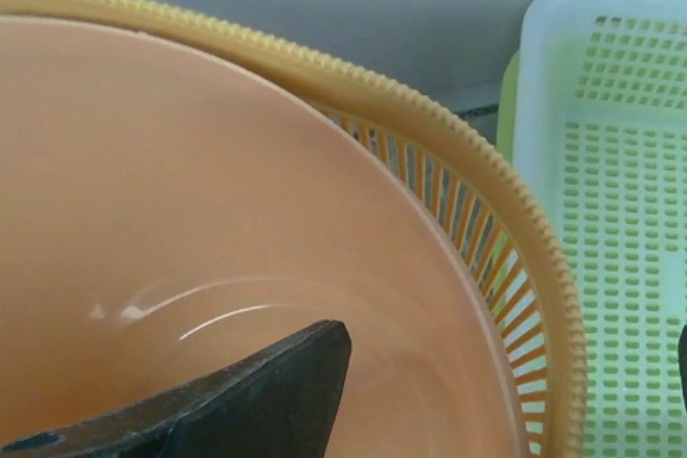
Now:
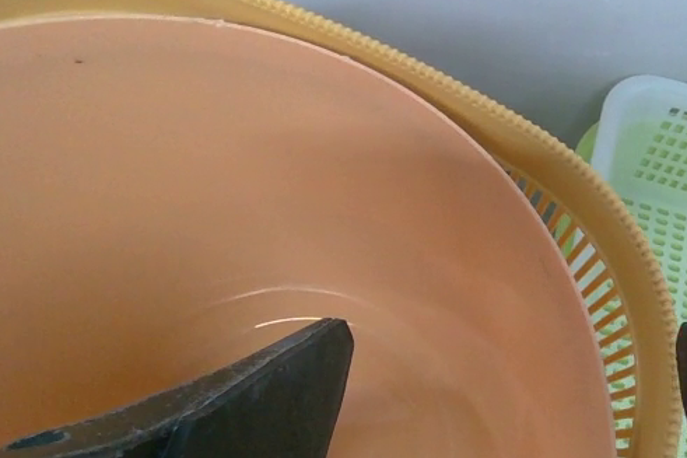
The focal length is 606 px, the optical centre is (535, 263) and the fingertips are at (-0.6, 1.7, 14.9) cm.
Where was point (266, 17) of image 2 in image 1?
[38, 1]
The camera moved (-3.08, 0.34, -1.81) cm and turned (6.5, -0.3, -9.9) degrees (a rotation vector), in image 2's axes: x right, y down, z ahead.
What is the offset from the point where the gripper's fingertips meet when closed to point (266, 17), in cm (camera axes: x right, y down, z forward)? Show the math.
In image 1: (38, 1)
Lens distortion: small
With the camera's turn undone = (38, 1) rotated by (-6.5, 0.3, 9.9) degrees = (111, 4)
Parallax in x = 111 − 266 = -155 px
Pixels from centre = 111 − 535 = -424 px
Depth = (focal length × move right − pixels from centre × move ahead) ÷ parallax = (606 × (-3.08) − (-424) × (-1.81)) ÷ (-155) = (-1866.48 − 767.44) ÷ (-155) = -2633.92 ÷ (-155) = 17.0 cm
Right of the camera = (x − centre x) × depth ÷ focal length = (266 − 535) × 17.0 ÷ 606 = -7.5 cm
Down from the camera = (y − centre y) × depth ÷ focal length = (17 − 263) × 17.0 ÷ 606 = -6.9 cm
Offset = (right, down, depth) − fingertips = (-7.5, -6.9, 17.0) − (-0.6, 1.7, 14.9) = (-6.9, -8.6, 2.1) cm
Between the fingers? no
